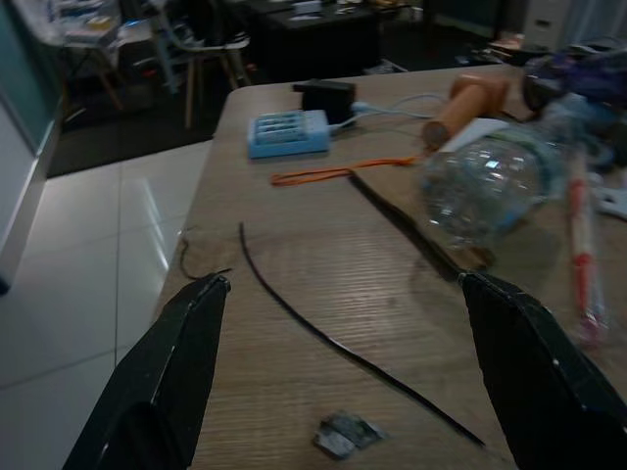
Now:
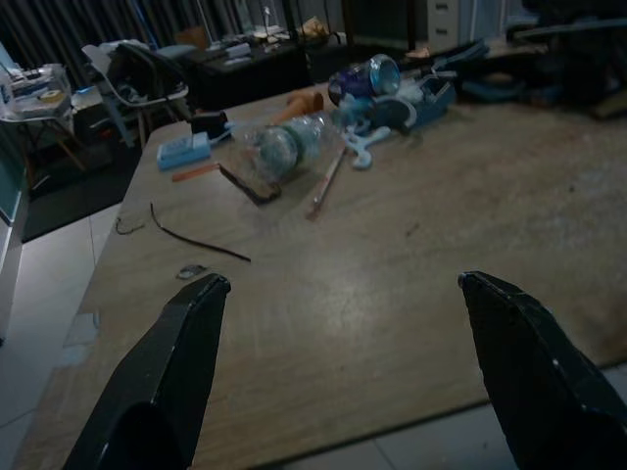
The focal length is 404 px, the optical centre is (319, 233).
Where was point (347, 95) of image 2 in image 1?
[572, 95]
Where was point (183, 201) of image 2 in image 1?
[297, 231]
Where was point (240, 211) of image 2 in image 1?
[414, 286]
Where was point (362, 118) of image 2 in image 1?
[595, 141]
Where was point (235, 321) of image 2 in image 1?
out of view
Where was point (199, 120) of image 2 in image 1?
[313, 91]
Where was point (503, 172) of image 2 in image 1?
out of view
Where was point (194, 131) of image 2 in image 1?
[305, 107]
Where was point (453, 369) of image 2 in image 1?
out of view
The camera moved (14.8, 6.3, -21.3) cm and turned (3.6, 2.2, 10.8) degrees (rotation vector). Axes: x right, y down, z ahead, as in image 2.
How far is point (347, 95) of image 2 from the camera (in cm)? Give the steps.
Same point in image 1: (572, 95)
Lens distortion: small
Corrected for the turn = (572, 95) rotated by (-3.6, -2.2, -10.8) degrees = (519, 84)
Parallax in x = 519 − 347 = 172 px
Pixels from centre = 519 − 319 = 200 px
Depth = (focal length × move right − pixels from centre × move ahead) ÷ parallax = (404 × 14.8 − 200 × (-21.3)) ÷ 172 = (5979.2 − (-4260)) ÷ 172 = 10239.2 ÷ 172 = 59.5 cm
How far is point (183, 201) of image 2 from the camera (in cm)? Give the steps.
Same point in image 1: (297, 231)
Lens distortion: small
Corrected for the turn = (297, 231) rotated by (-3.6, -2.2, -10.8) degrees = (284, 262)
Parallax in x = 284 − 183 = 101 px
Pixels from centre = 284 − 319 = -35 px
Depth = (focal length × move right − pixels from centre × move ahead) ÷ parallax = (404 × 14.8 − (-35) × (-21.3)) ÷ 101 = (5979.2 − 745.5) ÷ 101 = 5233.7 ÷ 101 = 51.8 cm
